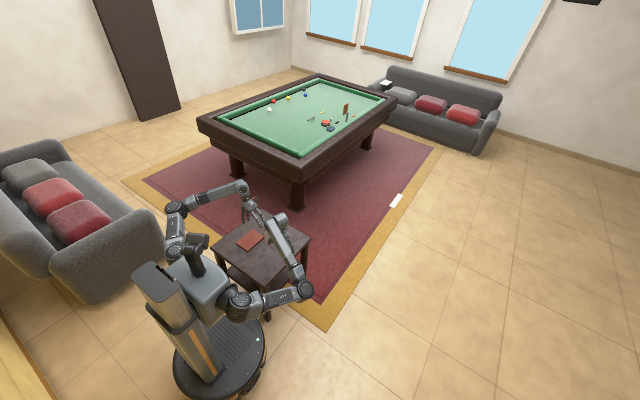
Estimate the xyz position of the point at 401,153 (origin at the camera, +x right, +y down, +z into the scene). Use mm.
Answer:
(1349, -769, 4383)

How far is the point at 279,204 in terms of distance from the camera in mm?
3232

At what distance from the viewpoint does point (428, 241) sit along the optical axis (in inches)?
118.88

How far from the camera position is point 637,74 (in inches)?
154.41

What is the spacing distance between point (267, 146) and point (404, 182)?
2.108m

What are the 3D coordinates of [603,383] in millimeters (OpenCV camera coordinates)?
(2223, 1439, 2077)

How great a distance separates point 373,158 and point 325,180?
101.2 centimetres

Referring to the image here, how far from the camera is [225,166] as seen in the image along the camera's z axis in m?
3.706

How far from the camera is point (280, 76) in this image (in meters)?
6.730

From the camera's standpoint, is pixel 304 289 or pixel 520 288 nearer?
pixel 304 289

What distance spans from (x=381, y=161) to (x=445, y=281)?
2.087 metres

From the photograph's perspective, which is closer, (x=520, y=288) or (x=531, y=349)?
(x=531, y=349)

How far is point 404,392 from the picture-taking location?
191.9cm

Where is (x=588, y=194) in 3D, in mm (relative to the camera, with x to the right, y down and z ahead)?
(4053, -83, 3999)

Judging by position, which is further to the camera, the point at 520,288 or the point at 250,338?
the point at 520,288

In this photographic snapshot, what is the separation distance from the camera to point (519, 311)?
2472 millimetres

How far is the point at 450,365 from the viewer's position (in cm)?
207.8

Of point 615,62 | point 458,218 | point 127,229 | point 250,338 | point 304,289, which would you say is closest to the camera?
point 304,289

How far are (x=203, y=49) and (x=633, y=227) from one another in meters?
7.283

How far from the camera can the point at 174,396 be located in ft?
5.866

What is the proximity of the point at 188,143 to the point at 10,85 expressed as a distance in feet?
6.586

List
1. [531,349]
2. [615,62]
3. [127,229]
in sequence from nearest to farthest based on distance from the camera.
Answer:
[127,229], [531,349], [615,62]

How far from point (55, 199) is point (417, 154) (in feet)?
14.724
